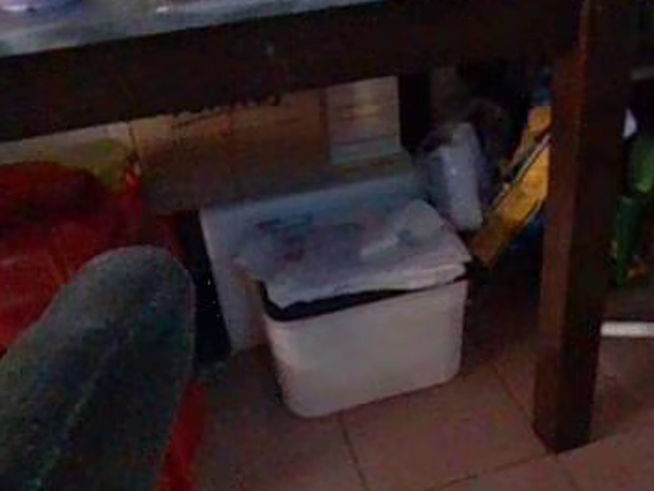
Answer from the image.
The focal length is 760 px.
> From where the camera sits, does pixel (x=90, y=224) lie nearer than pixel (x=290, y=315)?
Yep
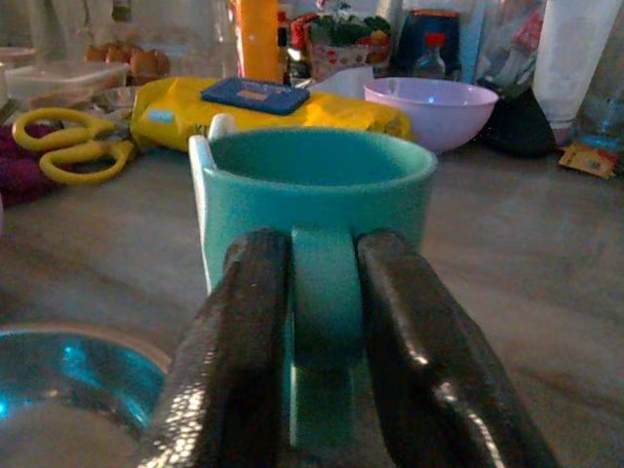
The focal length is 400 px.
> From where the camera sits, does pixel (x=211, y=110) lie nearer than pixel (x=490, y=259)?
Nope
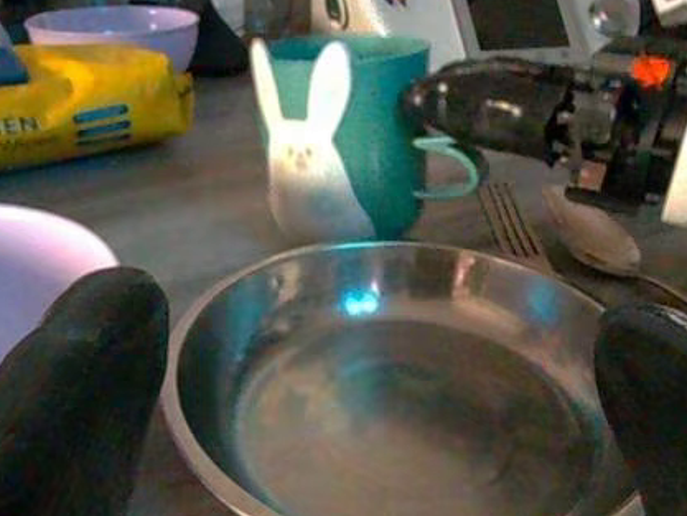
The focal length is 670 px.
> From where the camera sits, does pixel (x=60, y=185) lie nearer than pixel (x=509, y=284)?
Nope
